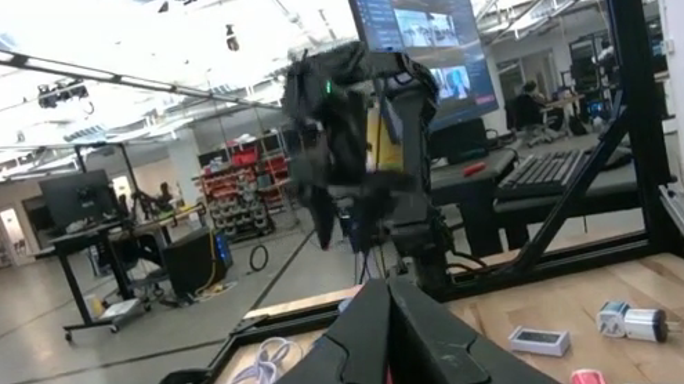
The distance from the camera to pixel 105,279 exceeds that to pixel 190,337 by 1.37 metres.
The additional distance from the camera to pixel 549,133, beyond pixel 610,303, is 4.39 metres.
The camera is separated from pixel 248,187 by 5.35 metres.
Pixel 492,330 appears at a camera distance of 0.59 metres.
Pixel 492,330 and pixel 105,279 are 4.88 metres apart.
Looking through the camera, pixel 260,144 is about 5.37 metres away.
